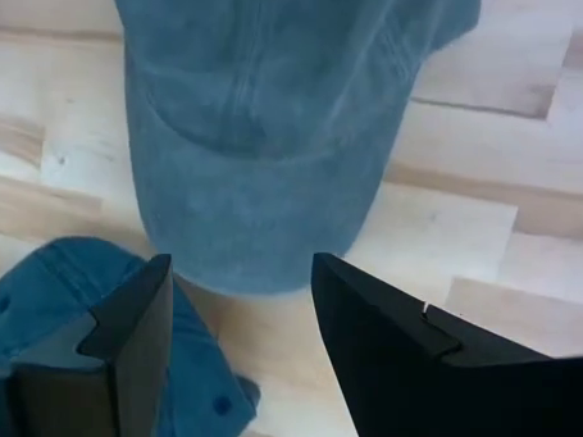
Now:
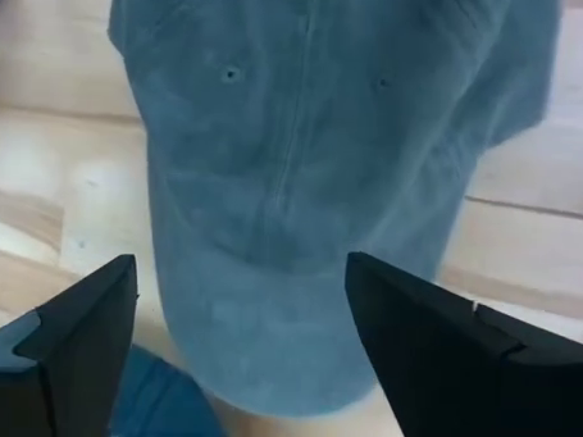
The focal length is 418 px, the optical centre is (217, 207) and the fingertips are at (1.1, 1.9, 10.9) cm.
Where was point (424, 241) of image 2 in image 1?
[374, 137]
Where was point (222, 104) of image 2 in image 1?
[195, 1]
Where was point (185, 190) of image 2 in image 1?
[162, 87]
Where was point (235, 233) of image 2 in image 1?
[206, 124]
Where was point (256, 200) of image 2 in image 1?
[226, 92]
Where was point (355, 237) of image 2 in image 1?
[314, 124]
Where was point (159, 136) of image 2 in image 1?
[138, 35]
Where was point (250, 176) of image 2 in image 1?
[220, 70]
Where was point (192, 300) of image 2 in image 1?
[168, 195]
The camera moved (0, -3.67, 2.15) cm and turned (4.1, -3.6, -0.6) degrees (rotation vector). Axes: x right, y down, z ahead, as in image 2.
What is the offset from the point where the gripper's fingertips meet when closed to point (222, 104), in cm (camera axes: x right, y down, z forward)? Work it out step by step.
Same point in image 1: (195, 1)
Lens distortion: small
Corrected for the turn = (195, 1) rotated by (-4.1, 3.6, 0.6) degrees = (224, 37)
Disparity in y = 37 - 104 = -67 px
Pixels from centre = 37 - 207 = -170 px
Depth = (focal length * move down - pixels from centre * move ahead) / disparity = (418 * (-3.67) - (-170) * 2.15) / (-67) = (-1534.06 - (-365.5)) / (-67) = -1168.56 / (-67) = 17.4 cm
Right of the camera = (x - centre x) * depth / focal length = (222 - 217) * 17.4 / 418 = 0.2 cm
Down from the camera = (y - centre y) * depth / focal length = (104 - 207) * 17.4 / 418 = -4.3 cm
Offset = (right, down, depth) - fingertips = (0.2, -4.3, 17.4) - (1.1, 1.9, 10.9) = (-0.9, -6.2, 6.5) cm
Would closing now pinch that exact spot? no
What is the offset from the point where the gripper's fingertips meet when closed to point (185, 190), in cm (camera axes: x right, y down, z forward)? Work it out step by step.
Same point in image 1: (162, 87)
Lens distortion: small
Corrected for the turn = (162, 87) rotated by (-4.1, 3.6, 0.6) degrees = (190, 119)
Disparity in y = 119 - 190 = -71 px
Pixels from centre = 119 - 207 = -88 px
Depth = (focal length * move down - pixels from centre * move ahead) / disparity = (418 * (-3.67) - (-88) * 2.15) / (-71) = (-1534.06 - (-189.2)) / (-71) = -1344.86 / (-71) = 18.9 cm
Right of the camera = (x - centre x) * depth / focal length = (185 - 217) * 18.9 / 418 = -1.4 cm
Down from the camera = (y - centre y) * depth / focal length = (190 - 207) * 18.9 / 418 = -0.8 cm
Offset = (right, down, depth) - fingertips = (-1.4, -0.8, 18.9) - (1.1, 1.9, 10.9) = (-2.5, -2.7, 8.0) cm
Would closing now pinch that exact spot? no
